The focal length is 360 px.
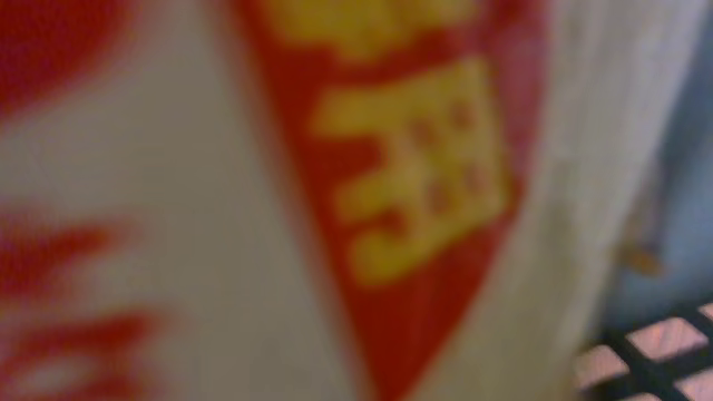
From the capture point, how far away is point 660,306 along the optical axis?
17.0cm
